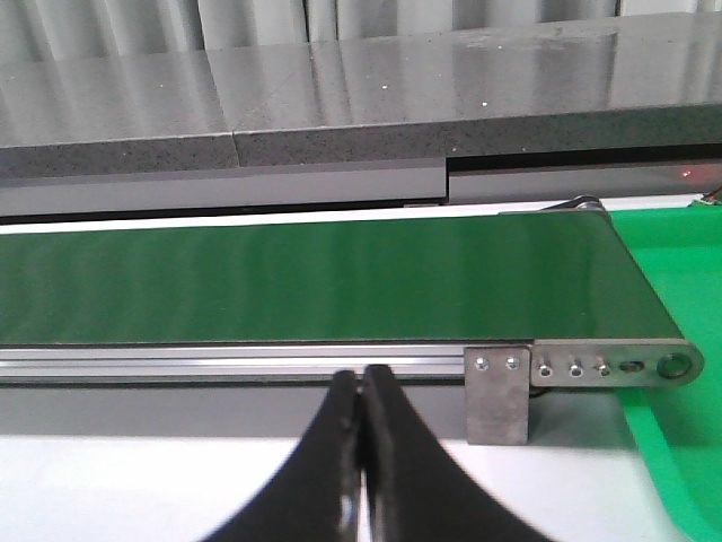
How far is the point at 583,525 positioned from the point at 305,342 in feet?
0.54

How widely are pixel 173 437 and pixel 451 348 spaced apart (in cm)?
18.5

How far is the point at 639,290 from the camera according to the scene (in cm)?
30.9

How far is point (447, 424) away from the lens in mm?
329

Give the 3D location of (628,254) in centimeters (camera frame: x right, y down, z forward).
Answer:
(16.4, -0.3, 34.6)

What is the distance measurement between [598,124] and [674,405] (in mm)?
299

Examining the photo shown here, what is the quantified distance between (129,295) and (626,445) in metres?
0.31

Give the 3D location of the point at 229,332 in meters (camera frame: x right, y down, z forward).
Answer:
(-0.077, 0.041, 0.314)

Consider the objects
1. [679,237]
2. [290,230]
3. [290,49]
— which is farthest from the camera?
[290,49]

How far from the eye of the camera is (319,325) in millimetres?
311

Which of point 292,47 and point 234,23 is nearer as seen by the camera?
point 292,47

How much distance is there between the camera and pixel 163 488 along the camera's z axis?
31.1 centimetres

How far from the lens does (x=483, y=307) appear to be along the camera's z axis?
1.017 ft

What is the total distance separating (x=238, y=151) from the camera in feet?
1.90

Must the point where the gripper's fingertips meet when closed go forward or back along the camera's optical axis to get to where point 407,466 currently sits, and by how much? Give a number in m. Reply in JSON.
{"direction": "back", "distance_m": 0.040}

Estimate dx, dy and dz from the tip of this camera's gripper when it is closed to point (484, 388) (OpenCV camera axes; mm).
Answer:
(63, 37, 176)

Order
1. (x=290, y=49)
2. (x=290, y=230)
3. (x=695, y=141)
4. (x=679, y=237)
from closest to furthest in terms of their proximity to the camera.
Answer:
(x=290, y=230) < (x=679, y=237) < (x=695, y=141) < (x=290, y=49)

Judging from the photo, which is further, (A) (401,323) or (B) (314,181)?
(B) (314,181)

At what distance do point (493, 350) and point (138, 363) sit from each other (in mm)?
198

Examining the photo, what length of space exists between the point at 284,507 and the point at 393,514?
1.3 centimetres

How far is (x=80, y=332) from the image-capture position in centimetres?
32.8

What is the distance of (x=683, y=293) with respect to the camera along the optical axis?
0.41 metres

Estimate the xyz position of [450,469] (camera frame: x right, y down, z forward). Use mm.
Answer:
(12, 29, 76)

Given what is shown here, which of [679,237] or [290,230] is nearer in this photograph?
[290,230]

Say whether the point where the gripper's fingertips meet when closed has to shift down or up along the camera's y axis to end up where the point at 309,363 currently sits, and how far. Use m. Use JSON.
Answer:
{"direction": "down", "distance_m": 0.025}

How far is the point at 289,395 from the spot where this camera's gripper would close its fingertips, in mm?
260

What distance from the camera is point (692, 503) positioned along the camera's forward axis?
9.16 inches
